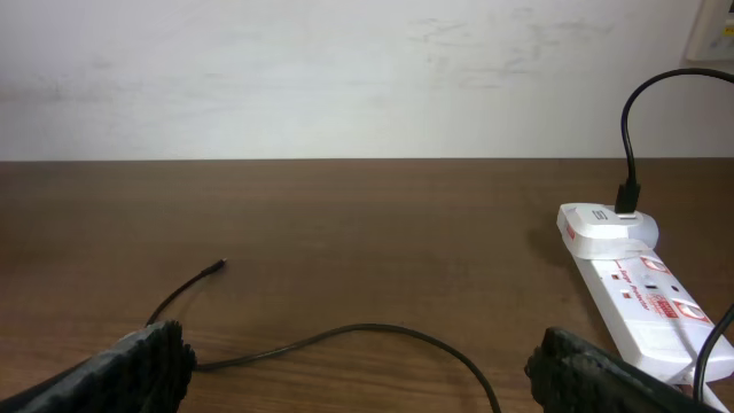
Query: If I'm looking through this camera, how far away is the spot at pixel (123, 381)? (in cm)
Result: approx. 7.1 cm
Query: Let me know the depth of the spot at pixel (486, 72). (in cm)
Result: approx. 55.0 cm
Query: depth of the spot at pixel (619, 79)
(in cm)
Result: approx. 52.9 cm
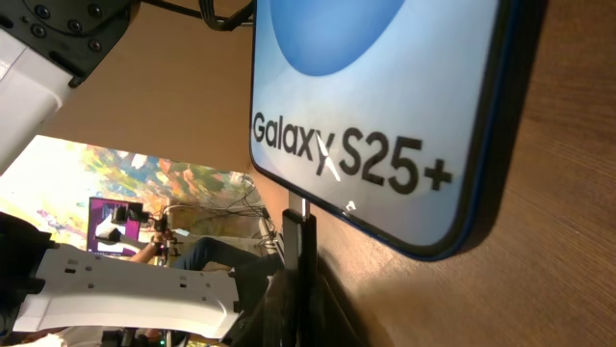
Query: If I'm looking through this camera, how far away is the spot at pixel (399, 210)? (in cm)
Result: approx. 4.9 cm
Query: Let me know the depth of the spot at pixel (97, 112). (in cm)
Result: approx. 68.9 cm
Query: depth of the spot at pixel (589, 305)
(in cm)
Result: approx. 22.1 cm
